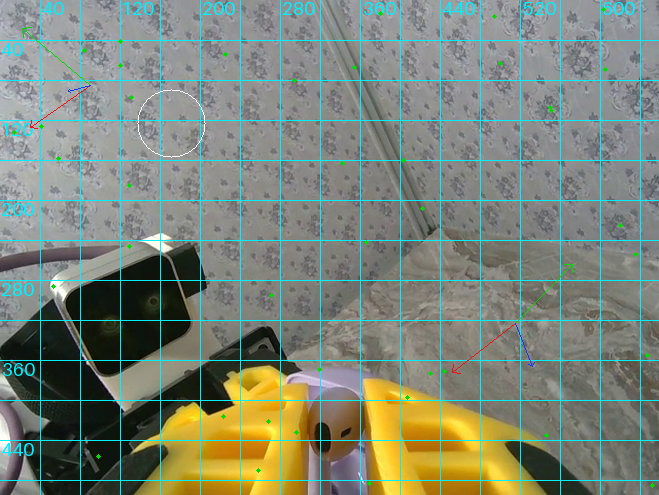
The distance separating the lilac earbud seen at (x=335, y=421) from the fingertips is 1.3 centimeters.
